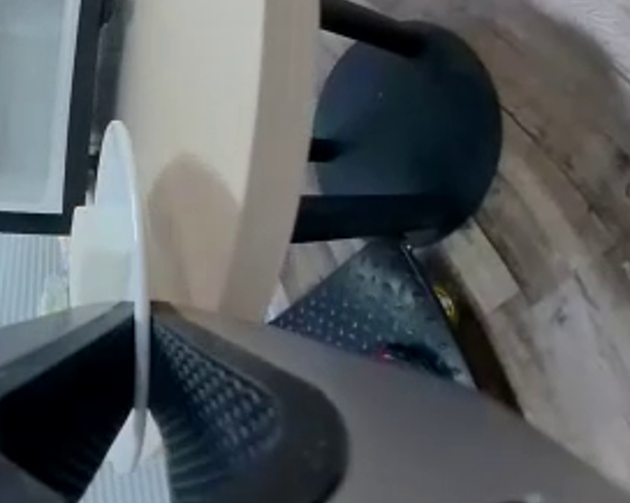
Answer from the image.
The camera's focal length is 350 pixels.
The distance from the camera to pixel [357, 283] is 0.855 m.
By my estimate, pixel [374, 28] is 0.700 m from the camera.
Of pixel [406, 70] and pixel [38, 221], the one nearer the lens is pixel [38, 221].
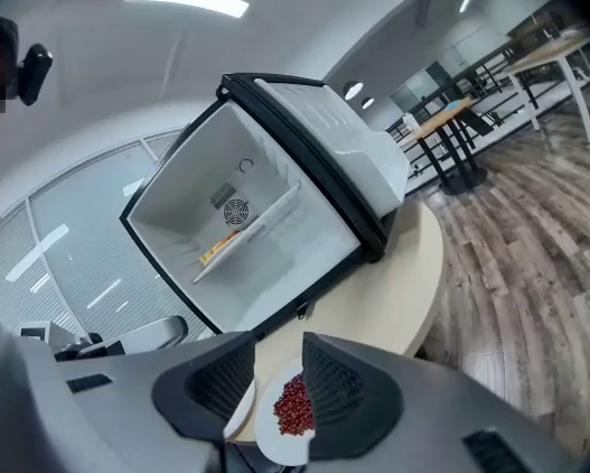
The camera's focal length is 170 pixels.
The distance from the camera to pixel [133, 174] is 0.947 m.
By my estimate, pixel [226, 389] is 0.067 m from the camera.
Of pixel [283, 128] and pixel [148, 283], the one nearer the lens is pixel [283, 128].
